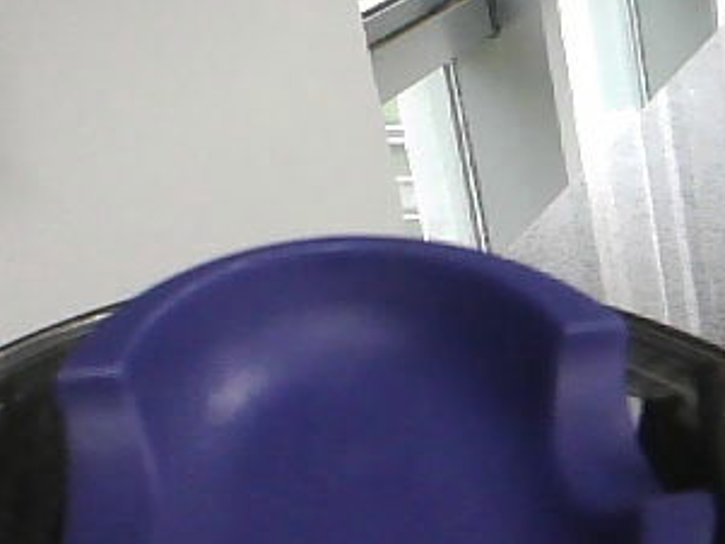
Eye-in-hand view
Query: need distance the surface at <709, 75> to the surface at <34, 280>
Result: 38.5 inches.
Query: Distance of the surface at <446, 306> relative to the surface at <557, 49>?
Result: 62.7 inches.
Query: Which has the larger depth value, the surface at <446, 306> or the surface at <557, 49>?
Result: The surface at <557, 49>.
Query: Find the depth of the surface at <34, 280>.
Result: 21.2 inches.
